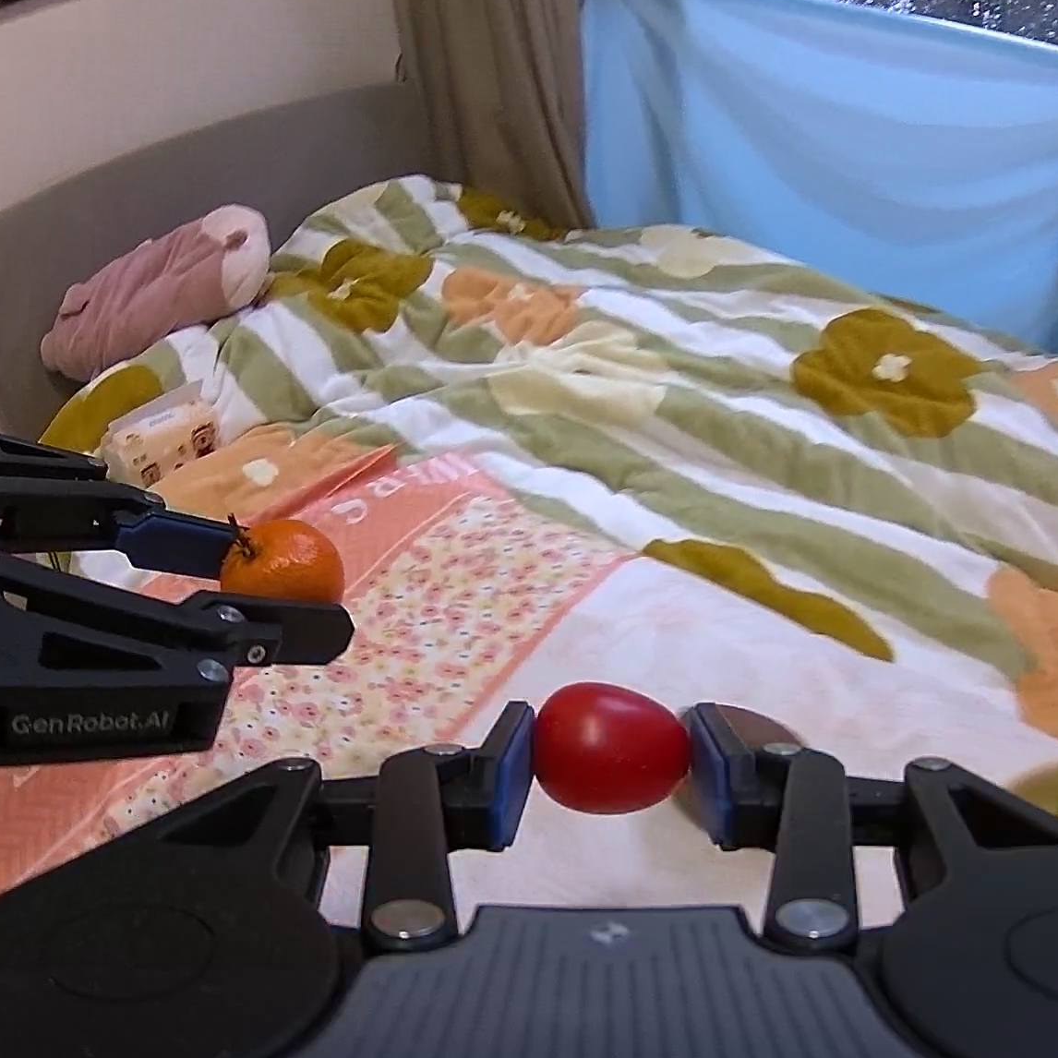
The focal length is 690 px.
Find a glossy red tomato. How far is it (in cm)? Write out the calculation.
Pixel: (609, 748)
Endpoints: (611, 685), (611, 813)
Size in pixels = 813 − 685 = 128 px
Actual size ≈ 2.6 cm
Distance from the camera = focal length × actual size ÷ size in pixels = 690 × 2.6 ÷ 128 = 14.0 cm
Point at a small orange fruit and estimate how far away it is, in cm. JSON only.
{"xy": [282, 557], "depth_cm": 17.7}
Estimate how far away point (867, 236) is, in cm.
123.9
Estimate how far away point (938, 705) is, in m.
0.315
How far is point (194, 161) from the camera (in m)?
0.921
